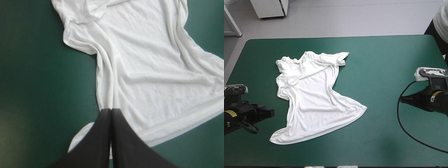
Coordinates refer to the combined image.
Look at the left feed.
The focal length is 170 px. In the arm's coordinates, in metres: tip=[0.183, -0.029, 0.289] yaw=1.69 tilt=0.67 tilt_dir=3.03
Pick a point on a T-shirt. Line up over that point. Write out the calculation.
T-shirt: pixel (150, 70)
Where the gripper would land: (91, 125)
Error right in the picture ≈ 0.132 m
Error up in the picture ≈ 0.115 m
Picture right, in the arm's axes = (cos(yaw), sin(yaw)) = (cos(1.69), sin(1.69)) = (-0.119, 0.993)
Picture up, in the arm's axes = (-sin(yaw), cos(yaw)) = (-0.993, -0.119)
Move = error right × picture right + error up × picture up = 0.132 × (-0.119, 0.993) + 0.115 × (-0.993, -0.119) = (-0.130, 0.117) m
New position = tip + move = (0.183, -0.029) + (-0.130, 0.117) = (0.053, 0.088) m
Length of the move = √((-0.130)² + 0.117²) = 0.175 m
Lined up before moving (within 0.02 m)? 0.175 ≥ 0.02, so no
